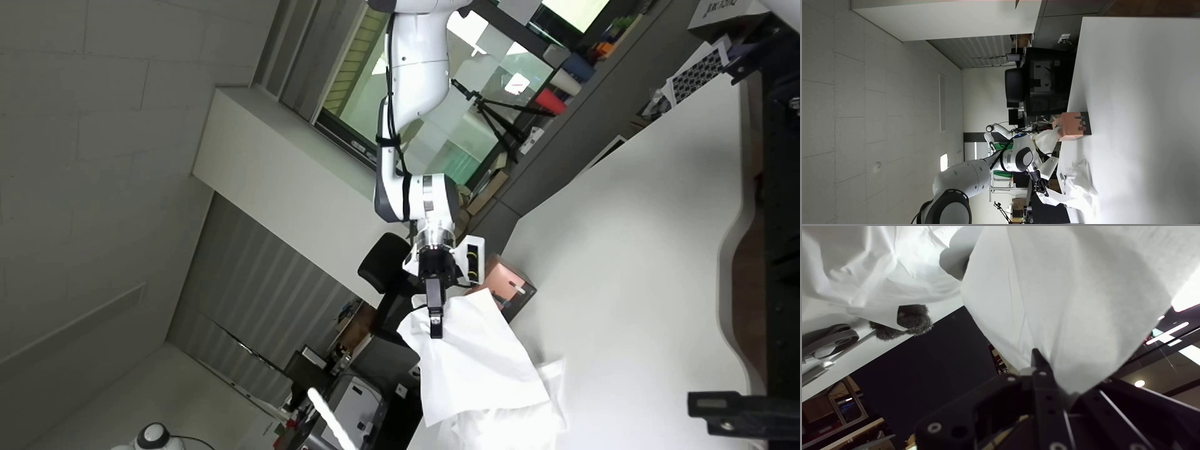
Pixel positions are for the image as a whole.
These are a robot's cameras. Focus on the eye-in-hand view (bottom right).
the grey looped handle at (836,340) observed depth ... 35.3 cm
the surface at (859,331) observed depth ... 40.9 cm
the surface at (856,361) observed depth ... 52.9 cm
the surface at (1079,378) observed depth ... 11.8 cm
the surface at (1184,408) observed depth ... 10.0 cm
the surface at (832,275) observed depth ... 17.6 cm
